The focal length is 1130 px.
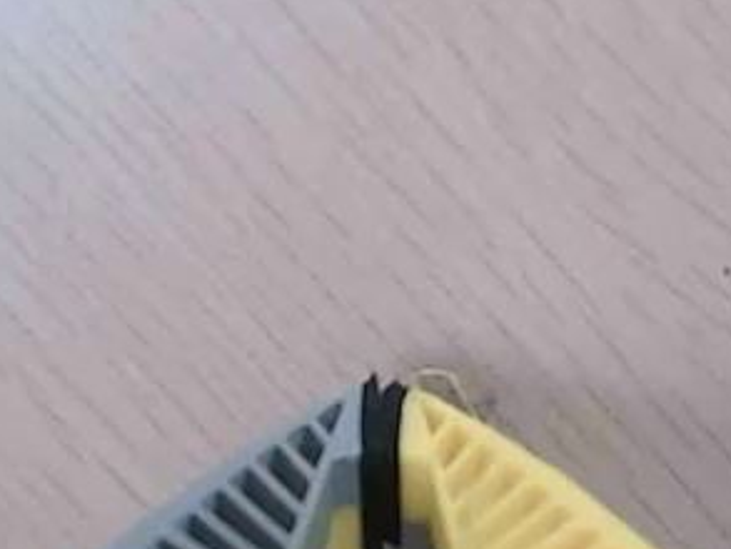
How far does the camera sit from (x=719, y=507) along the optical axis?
0.423 feet

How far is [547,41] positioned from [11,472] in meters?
0.079

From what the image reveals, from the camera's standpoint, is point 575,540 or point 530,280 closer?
point 575,540

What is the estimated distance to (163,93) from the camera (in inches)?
4.76

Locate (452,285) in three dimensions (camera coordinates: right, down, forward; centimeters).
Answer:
(1.0, 0.1, 12.4)

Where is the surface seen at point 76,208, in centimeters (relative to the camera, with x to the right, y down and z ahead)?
(-3.1, -0.7, 12.5)

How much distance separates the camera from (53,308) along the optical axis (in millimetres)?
129

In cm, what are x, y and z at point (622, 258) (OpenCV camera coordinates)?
(2.8, -0.2, 12.1)

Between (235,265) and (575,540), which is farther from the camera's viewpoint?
(235,265)

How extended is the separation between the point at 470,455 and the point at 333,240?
0.029 metres

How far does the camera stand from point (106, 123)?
122mm

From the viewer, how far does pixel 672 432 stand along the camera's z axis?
127 mm

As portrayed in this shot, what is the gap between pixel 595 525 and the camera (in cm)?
10.0

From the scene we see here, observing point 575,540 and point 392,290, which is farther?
point 392,290

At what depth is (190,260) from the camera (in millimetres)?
126

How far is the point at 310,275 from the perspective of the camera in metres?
0.125

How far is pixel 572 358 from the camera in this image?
125mm

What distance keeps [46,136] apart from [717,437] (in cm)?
8.1

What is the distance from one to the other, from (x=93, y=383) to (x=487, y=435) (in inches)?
1.85

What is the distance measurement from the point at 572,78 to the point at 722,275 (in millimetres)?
27
